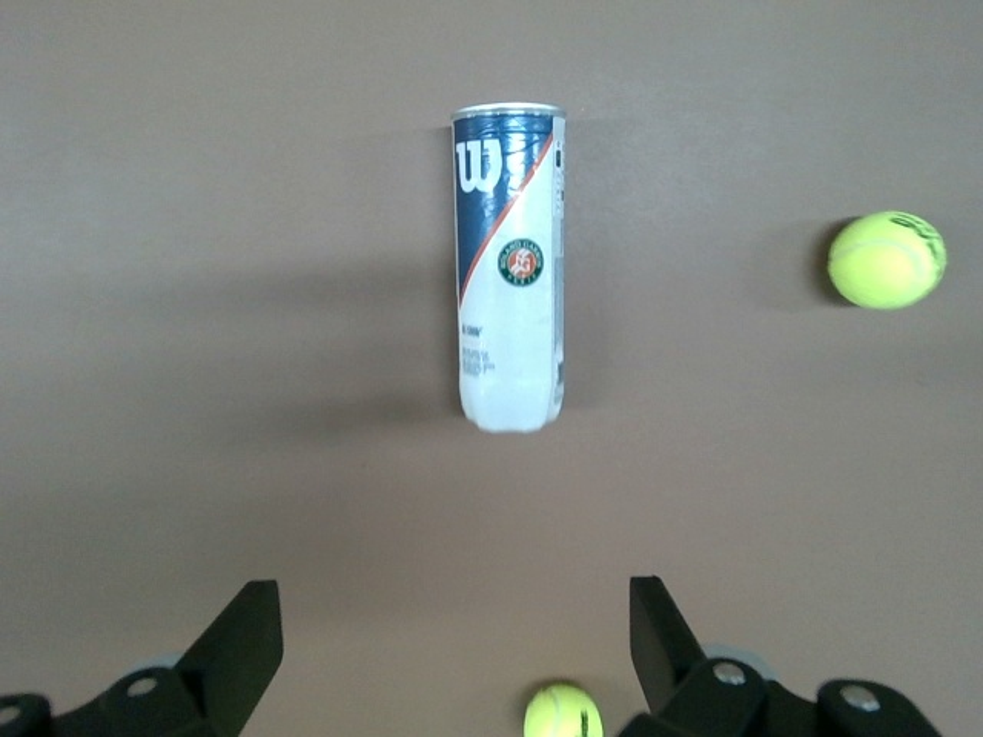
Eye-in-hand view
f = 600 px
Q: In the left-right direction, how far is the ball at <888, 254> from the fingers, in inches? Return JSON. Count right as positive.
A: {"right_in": 10.6}
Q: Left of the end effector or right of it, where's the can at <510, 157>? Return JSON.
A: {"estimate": "right"}
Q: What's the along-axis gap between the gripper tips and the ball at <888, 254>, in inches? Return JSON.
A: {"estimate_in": 9.2}
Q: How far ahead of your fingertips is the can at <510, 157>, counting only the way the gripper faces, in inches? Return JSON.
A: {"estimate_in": 8.4}
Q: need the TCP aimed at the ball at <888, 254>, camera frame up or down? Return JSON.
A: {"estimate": "up"}
